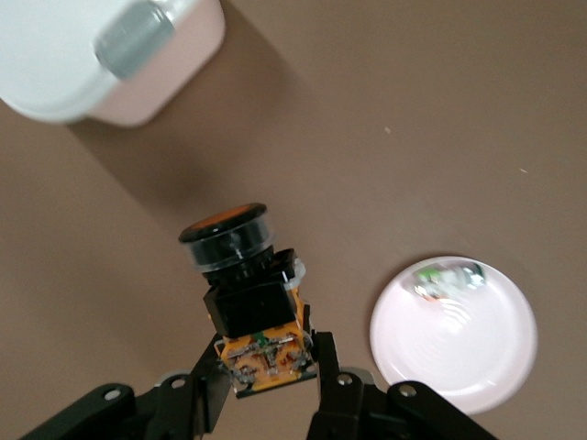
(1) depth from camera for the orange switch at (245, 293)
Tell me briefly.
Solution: Seen from the camera, the orange switch at (245, 293) lies at a depth of 13.0 centimetres.
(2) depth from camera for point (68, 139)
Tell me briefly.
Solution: Seen from the camera, point (68, 139) lies at a depth of 45.6 centimetres.
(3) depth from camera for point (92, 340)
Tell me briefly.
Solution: Seen from the camera, point (92, 340) lies at a depth of 45.6 centimetres.
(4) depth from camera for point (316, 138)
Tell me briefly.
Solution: Seen from the camera, point (316, 138) lies at a depth of 43.4 centimetres.
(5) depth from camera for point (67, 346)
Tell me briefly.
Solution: Seen from the camera, point (67, 346) lies at a depth of 45.8 centimetres.
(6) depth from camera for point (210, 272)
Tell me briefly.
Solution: Seen from the camera, point (210, 272) lies at a depth of 13.1 centimetres.
